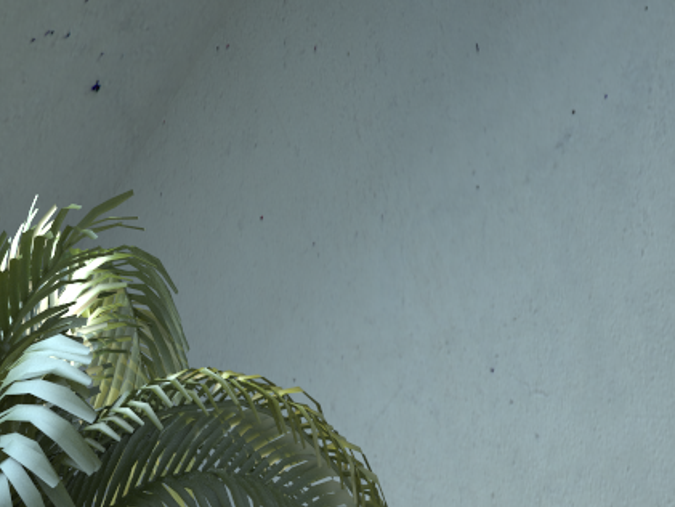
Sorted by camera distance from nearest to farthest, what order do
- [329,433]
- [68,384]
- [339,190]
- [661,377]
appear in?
[68,384]
[329,433]
[661,377]
[339,190]

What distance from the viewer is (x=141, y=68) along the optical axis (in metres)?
2.64

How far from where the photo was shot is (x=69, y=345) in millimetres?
1209

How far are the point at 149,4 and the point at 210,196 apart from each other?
0.39m

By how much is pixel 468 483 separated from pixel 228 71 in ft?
2.92

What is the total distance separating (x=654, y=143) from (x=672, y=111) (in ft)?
0.18

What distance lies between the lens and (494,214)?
7.44 ft

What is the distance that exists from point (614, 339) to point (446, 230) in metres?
0.36

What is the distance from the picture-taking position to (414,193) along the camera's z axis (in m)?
2.38

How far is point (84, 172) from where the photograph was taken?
2.78 metres

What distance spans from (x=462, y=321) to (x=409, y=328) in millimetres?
113

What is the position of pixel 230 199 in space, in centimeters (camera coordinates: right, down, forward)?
(-20, -10, 267)

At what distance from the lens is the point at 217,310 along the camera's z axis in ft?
8.87

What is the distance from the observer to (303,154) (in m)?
2.54

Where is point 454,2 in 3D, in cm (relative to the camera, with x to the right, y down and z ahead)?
(19, -41, 230)

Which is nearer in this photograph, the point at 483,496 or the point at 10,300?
the point at 10,300

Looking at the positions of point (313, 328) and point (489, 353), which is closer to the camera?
point (489, 353)

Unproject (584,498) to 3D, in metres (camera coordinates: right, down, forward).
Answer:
(0.38, 0.38, 2.18)

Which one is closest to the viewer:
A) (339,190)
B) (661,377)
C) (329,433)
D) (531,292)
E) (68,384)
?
(68,384)

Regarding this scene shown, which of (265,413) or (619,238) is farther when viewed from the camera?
(619,238)

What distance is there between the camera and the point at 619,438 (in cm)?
213

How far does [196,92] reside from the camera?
2718 mm

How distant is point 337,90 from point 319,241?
0.27 m
